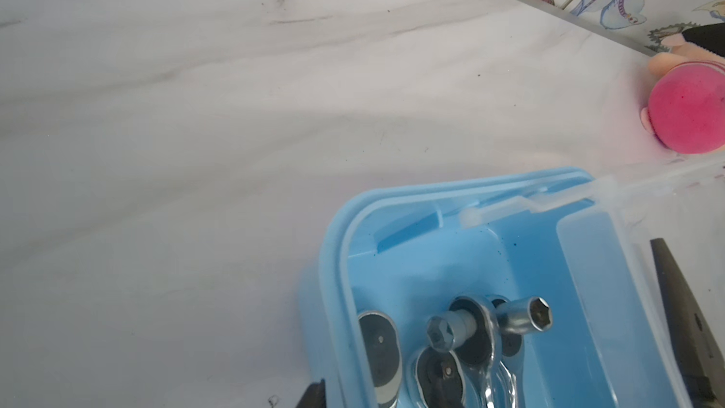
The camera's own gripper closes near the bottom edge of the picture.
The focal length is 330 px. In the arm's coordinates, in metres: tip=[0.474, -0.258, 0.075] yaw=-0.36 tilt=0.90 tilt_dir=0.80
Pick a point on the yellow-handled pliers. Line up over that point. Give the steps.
Yellow-handled pliers: at (705, 370)
Where the gripper would land: (378, 404)
Gap right in the picture ≈ 0.144 m
Gap up in the picture ≈ 0.003 m
Picture right, in the arm's axes = (cos(yaw), sin(yaw)) = (cos(-0.36), sin(-0.36)) = (0.936, -0.352)
Picture up, in the arm's axes = (-sin(yaw), cos(yaw)) = (0.352, 0.936)
Move = gap right * picture right + gap up * picture up = 0.144 * (0.936, -0.352) + 0.003 * (0.352, 0.936) = (0.136, -0.048) m
New position = tip + move = (0.474, -0.258) + (0.136, -0.048) = (0.610, -0.306) m
Length of the move = sqrt(0.136^2 + (-0.048)^2) = 0.144 m
Lined up before the move (within 0.02 m)? 0.144 >= 0.02, so no
